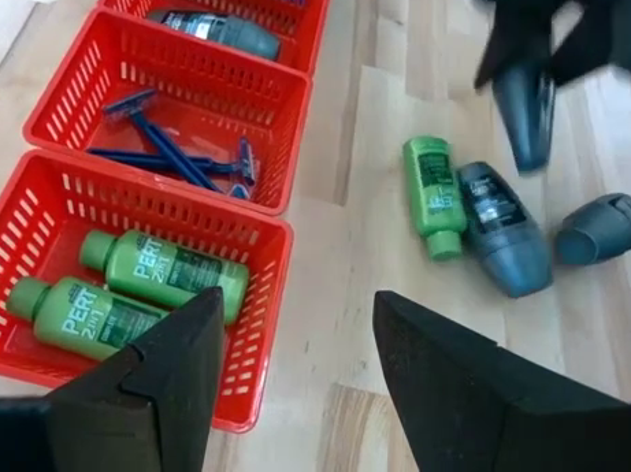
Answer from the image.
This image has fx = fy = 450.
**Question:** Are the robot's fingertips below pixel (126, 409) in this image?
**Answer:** no

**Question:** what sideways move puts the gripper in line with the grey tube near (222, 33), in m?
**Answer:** left by 0.037 meters

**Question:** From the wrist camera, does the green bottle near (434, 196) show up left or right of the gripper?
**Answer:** right

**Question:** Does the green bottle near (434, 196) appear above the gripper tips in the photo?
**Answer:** yes

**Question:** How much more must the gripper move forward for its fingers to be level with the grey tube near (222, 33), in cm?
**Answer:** 24.8 centimeters

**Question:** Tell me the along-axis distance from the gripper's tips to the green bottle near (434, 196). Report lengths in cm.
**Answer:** 22.4 centimeters

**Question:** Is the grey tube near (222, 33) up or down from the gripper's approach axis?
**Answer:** up

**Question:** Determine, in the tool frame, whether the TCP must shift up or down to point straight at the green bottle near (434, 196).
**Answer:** down

